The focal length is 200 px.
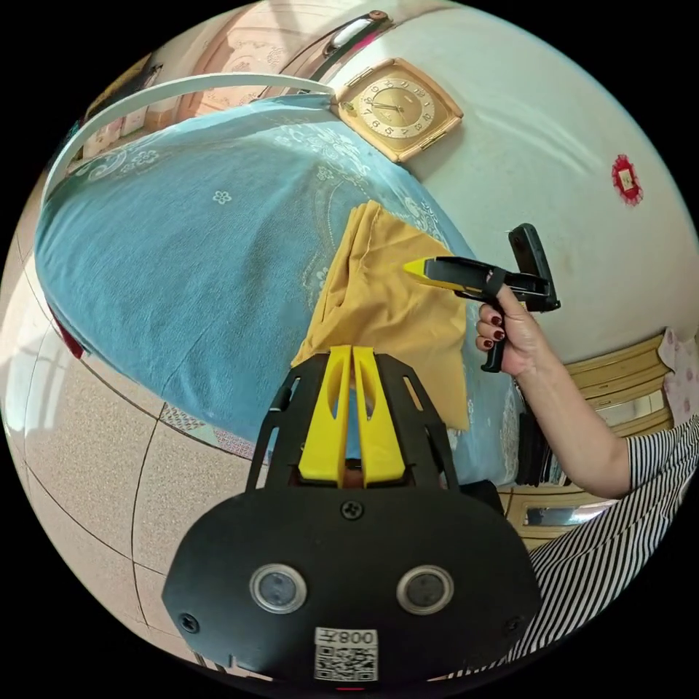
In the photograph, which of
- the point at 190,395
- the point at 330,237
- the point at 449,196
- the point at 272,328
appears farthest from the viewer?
the point at 449,196

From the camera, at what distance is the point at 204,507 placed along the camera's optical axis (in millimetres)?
473

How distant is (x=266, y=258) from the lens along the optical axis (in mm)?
200

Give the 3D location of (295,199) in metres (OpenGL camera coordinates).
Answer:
(-0.087, 0.230, -0.243)

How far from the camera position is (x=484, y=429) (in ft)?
1.65

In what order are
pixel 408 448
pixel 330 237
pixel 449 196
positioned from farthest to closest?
1. pixel 449 196
2. pixel 330 237
3. pixel 408 448

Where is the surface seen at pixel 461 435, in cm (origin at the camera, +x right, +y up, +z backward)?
(24.2, -18.3, -39.8)

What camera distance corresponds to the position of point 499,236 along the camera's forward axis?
2.515 feet

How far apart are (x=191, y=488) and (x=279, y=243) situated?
79.7 cm

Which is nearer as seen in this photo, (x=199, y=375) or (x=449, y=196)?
(x=199, y=375)

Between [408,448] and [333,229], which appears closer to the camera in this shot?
[408,448]

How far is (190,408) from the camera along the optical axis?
0.473 ft

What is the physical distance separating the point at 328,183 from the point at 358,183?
11.5 centimetres

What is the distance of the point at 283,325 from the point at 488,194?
1.05m

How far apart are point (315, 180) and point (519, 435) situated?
1.39 m

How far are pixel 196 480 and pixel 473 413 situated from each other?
89.8cm

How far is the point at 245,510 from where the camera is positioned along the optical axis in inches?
1.71

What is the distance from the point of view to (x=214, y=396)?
0.15m

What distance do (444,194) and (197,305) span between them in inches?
40.96

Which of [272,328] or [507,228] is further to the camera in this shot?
[507,228]

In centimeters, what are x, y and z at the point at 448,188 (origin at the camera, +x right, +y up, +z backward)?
(42.6, 74.0, -67.3)

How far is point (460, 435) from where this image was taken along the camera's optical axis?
0.40 meters

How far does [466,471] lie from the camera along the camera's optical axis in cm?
39.9
